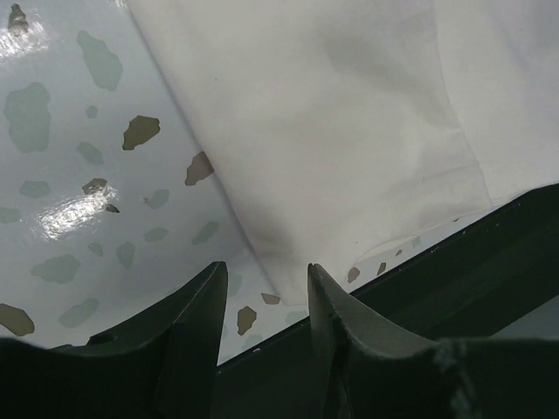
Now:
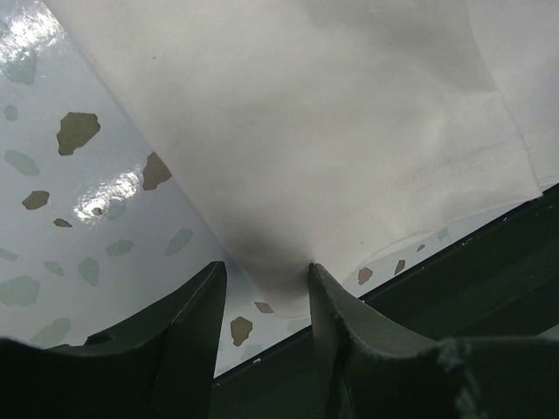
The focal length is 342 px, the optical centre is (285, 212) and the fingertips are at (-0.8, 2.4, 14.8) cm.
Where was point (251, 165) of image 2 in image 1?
[277, 170]
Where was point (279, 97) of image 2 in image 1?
[303, 119]
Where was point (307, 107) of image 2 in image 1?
[322, 129]
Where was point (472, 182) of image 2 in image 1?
[443, 197]
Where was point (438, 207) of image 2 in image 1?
[416, 216]
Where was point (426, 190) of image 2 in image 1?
[407, 202]
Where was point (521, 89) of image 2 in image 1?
[478, 129]
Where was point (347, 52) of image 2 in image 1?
[355, 91]
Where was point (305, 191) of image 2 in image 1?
[315, 196]
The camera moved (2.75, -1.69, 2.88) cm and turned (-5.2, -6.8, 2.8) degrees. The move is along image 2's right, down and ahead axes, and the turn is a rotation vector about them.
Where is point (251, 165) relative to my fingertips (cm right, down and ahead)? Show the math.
In image 1: (277, 170)
Lens distortion: small
Without the rotation = (277, 170) rotated by (5.2, 6.8, -2.8) degrees = (315, 137)
Disparity in x = 315 - 251 = 64 px
Pixels from centre = 315 - 285 = 30 px
Depth = (focal length · move right - pixels from centre · move ahead) / disparity = (342 · 2.75 - 30 · 2.88) / 64 = (940.5 - 86.4) / 64 = 854.1 / 64 = 13.3 cm
Right of the camera = (x - centre x) · depth / focal length = (251 - 285) · 13.3 / 342 = -1.3 cm
Down from the camera = (y - centre y) · depth / focal length = (165 - 212) · 13.3 / 342 = -1.8 cm
From the fingertips = (right, down, depth) - fingertips = (-1.3, -1.8, 13.3) - (-0.8, 2.4, 14.8) = (-0.5, -4.2, -1.5) cm
Would the fingertips close on that exact spot? no
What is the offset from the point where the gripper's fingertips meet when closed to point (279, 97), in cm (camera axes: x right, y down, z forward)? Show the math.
In image 1: (303, 119)
Lens distortion: small
Without the rotation = (303, 119) rotated by (5.2, 6.8, -2.8) degrees = (340, 81)
Disparity in x = 340 - 279 = 61 px
Pixels from centre = 340 - 285 = 55 px
Depth = (focal length · move right - pixels from centre · move ahead) / disparity = (342 · 2.75 - 55 · 2.88) / 61 = (940.5 - 158.4) / 61 = 782.1 / 61 = 12.8 cm
Right of the camera = (x - centre x) · depth / focal length = (279 - 285) · 12.8 / 342 = -0.2 cm
Down from the camera = (y - centre y) · depth / focal length = (97 - 212) · 12.8 / 342 = -4.3 cm
From the fingertips = (right, down, depth) - fingertips = (-0.2, -4.3, 12.8) - (-0.8, 2.4, 14.8) = (0.6, -6.7, -2.0) cm
Would the fingertips close on that exact spot? no
